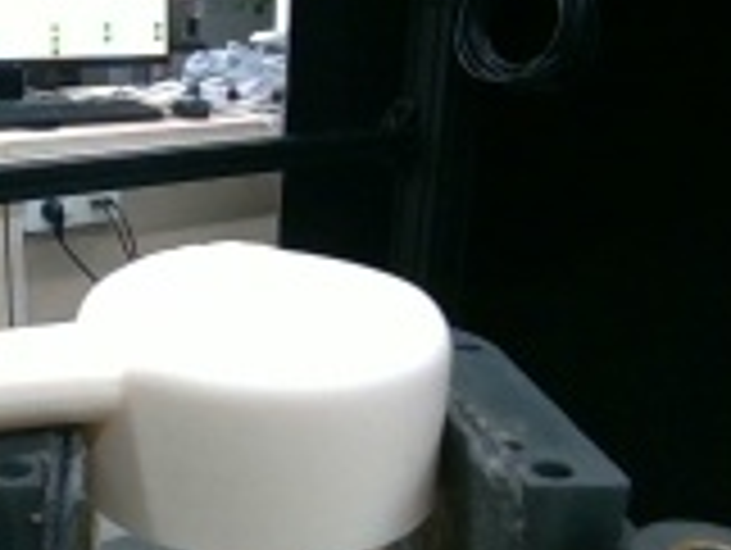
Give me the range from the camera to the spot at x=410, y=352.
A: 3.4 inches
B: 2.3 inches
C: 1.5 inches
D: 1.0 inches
A
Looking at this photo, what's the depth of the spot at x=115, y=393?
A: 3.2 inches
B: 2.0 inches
A
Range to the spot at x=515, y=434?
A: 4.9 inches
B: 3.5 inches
B
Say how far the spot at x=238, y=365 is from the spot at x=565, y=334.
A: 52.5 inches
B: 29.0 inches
A
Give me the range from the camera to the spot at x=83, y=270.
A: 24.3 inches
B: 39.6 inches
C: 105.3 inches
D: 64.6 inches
D
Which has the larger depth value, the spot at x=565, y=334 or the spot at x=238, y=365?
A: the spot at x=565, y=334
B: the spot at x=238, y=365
A
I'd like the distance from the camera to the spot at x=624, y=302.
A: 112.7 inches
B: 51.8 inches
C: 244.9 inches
B
